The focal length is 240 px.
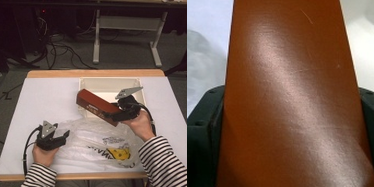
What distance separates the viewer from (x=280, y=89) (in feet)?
0.30

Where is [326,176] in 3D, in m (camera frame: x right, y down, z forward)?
(0.015, 0.027, 0.077)

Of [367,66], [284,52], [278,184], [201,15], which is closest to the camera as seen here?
[278,184]

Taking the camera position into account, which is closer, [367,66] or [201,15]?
[367,66]

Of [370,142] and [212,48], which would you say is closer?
[370,142]

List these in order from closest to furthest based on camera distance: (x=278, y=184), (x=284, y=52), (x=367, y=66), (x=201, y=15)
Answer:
1. (x=278, y=184)
2. (x=284, y=52)
3. (x=367, y=66)
4. (x=201, y=15)

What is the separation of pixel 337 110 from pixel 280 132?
2.2cm

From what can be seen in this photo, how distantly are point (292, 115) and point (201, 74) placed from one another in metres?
0.21

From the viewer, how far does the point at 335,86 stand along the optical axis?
0.09 meters

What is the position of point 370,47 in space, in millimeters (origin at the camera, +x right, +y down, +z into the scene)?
(104, -54, 283)

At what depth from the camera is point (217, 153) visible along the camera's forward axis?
0.08m

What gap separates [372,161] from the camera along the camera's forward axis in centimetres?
8.0

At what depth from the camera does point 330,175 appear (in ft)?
0.25

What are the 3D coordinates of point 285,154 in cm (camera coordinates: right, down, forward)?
(0.2, 2.0, 7.9)

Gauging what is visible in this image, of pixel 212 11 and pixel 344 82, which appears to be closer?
pixel 344 82

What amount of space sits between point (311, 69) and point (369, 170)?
0.136 ft

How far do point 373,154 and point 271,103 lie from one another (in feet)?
0.13

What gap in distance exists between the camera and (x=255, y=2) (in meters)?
0.12

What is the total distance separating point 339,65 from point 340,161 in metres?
0.04

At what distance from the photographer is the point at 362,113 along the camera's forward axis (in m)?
0.09

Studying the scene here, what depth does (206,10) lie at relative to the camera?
1.087 ft

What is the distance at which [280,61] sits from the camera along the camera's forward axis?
9.6 cm
